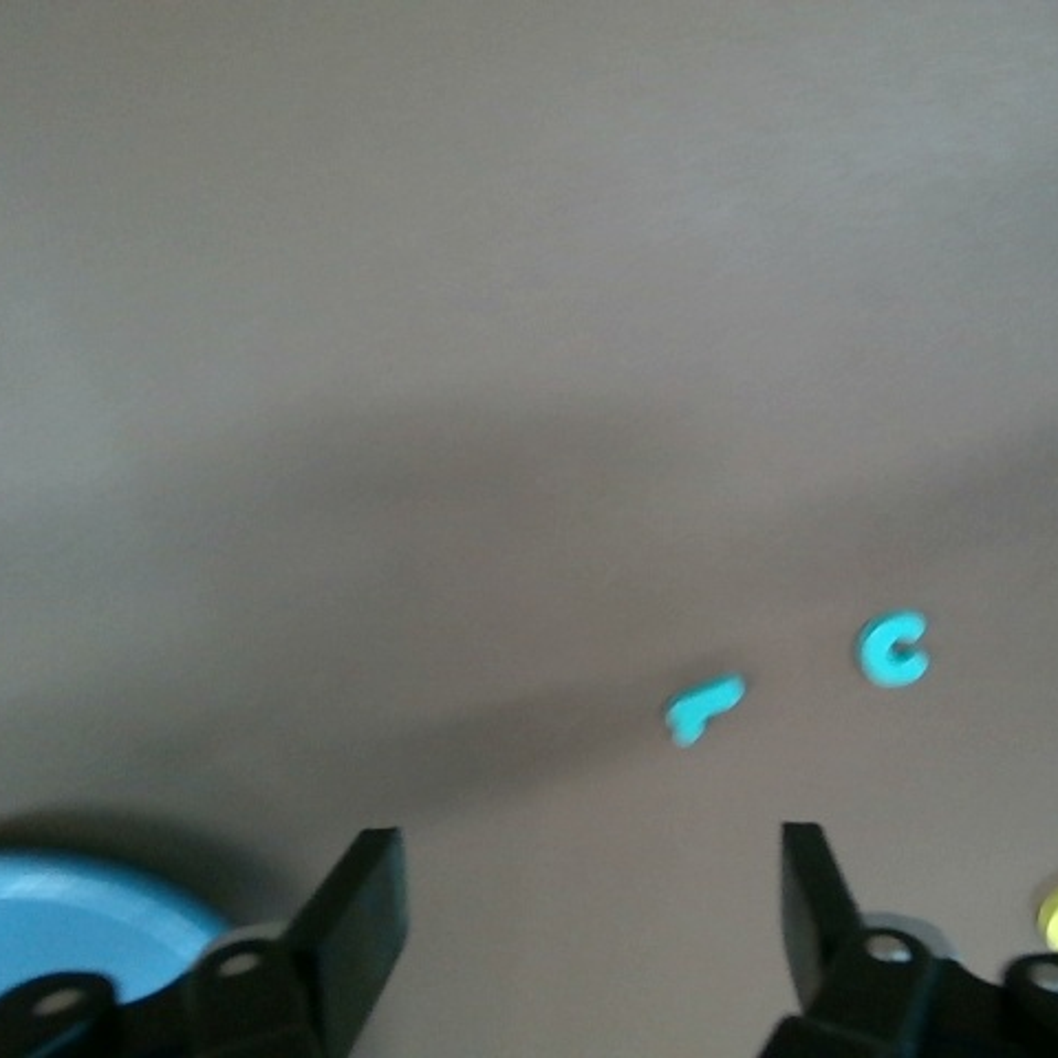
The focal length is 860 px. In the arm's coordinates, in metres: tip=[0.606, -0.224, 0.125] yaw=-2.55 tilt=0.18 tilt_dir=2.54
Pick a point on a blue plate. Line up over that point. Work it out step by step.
Blue plate: pixel (20, 915)
Going straight down, the gripper lands at: (590, 620)
Gap right in the picture ≈ -0.205 m
Gap up in the picture ≈ -0.099 m
Picture right, in the arm's axes = (cos(yaw), sin(yaw)) = (cos(-2.55), sin(-2.55)) = (-0.830, -0.558)
Picture up, in the arm's axes = (-sin(yaw), cos(yaw)) = (0.558, -0.830)
Move = gap right × picture right + gap up × picture up = -0.205 × (-0.830, -0.558) + (-0.099) × (0.558, -0.830) = (0.115, 0.197) m
Target = tip + move = (0.606, -0.224) + (0.115, 0.197) = (0.721, -0.027) m
Distance to move = √(0.115² + 0.197²) = 0.228 m
Lined up before the move (within 0.02 m)? 0.228 ≥ 0.02, so no
